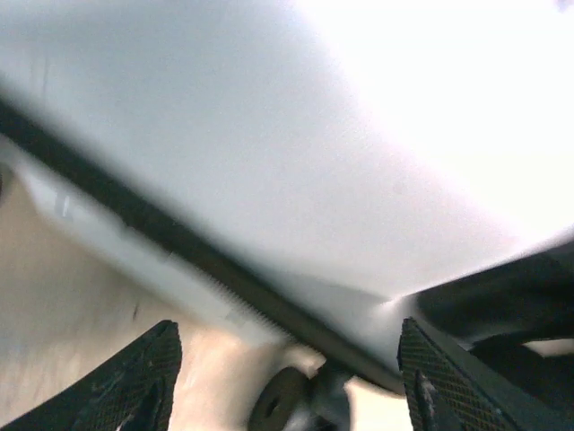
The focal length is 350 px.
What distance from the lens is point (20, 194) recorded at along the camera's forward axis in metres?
0.225

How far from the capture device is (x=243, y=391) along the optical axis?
238 millimetres

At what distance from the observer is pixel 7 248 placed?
8.36 inches

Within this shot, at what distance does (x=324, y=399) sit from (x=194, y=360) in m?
0.088

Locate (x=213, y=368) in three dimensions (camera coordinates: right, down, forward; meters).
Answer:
(-0.051, 0.103, 0.235)

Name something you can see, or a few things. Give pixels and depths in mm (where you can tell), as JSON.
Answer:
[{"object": "wheel", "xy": [283, 409], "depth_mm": 217}, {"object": "white shell", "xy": [295, 135]}]

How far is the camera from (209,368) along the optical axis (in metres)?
0.234

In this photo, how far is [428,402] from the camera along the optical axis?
0.082 metres

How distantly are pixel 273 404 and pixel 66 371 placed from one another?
126 mm

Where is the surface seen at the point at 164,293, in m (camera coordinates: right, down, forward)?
(-0.085, 0.053, 0.240)

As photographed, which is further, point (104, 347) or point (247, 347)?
point (247, 347)

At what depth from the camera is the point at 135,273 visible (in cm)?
23.7

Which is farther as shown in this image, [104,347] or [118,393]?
[104,347]

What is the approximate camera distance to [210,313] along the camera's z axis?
24.8 cm

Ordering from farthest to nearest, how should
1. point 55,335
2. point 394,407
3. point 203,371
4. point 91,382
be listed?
point 394,407 > point 203,371 > point 55,335 > point 91,382

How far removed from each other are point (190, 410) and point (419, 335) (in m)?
0.192

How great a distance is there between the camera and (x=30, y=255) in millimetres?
216

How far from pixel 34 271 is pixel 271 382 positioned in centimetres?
17.0
